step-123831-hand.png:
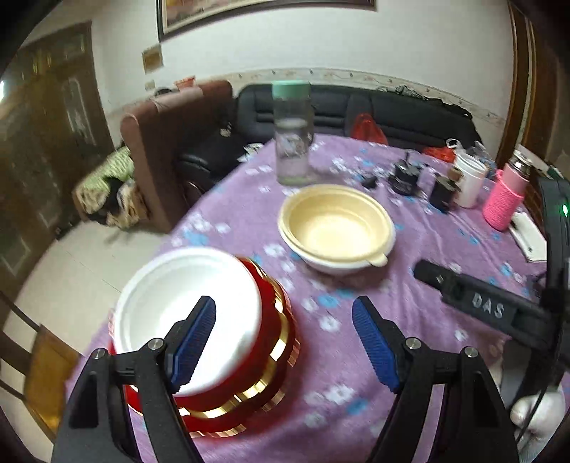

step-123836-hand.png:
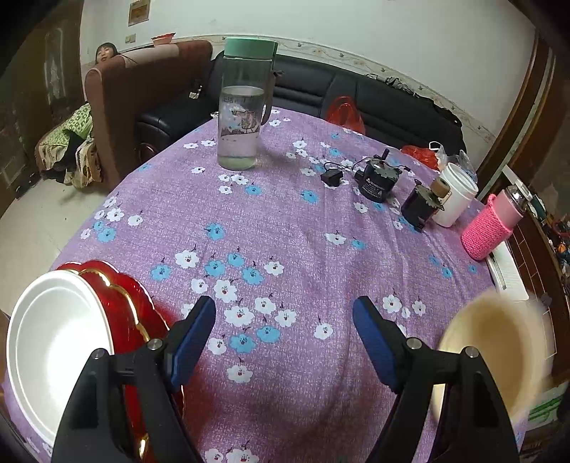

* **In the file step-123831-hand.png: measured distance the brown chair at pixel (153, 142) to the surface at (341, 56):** 140.3cm.
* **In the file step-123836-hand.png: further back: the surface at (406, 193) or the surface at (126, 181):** The surface at (406, 193).
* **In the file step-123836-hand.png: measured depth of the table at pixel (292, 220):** 28.9cm.
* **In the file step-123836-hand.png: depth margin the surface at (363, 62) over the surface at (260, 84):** 80.8cm.
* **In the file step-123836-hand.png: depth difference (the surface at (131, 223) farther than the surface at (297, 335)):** 3.1cm.
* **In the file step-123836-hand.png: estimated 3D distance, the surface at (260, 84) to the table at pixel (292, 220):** 19.6cm.
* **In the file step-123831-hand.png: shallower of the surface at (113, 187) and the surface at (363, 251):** The surface at (363, 251).
